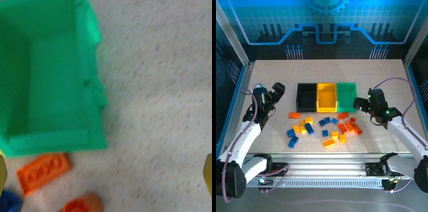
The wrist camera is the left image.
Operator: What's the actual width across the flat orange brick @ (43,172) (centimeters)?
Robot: 3.2 cm
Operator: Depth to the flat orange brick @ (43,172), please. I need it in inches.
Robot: 9.5 in
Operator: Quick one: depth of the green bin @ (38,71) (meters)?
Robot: 0.291 m
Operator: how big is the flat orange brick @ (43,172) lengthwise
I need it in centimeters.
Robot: 6.6 cm
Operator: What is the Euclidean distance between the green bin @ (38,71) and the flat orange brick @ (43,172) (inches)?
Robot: 5.3 in
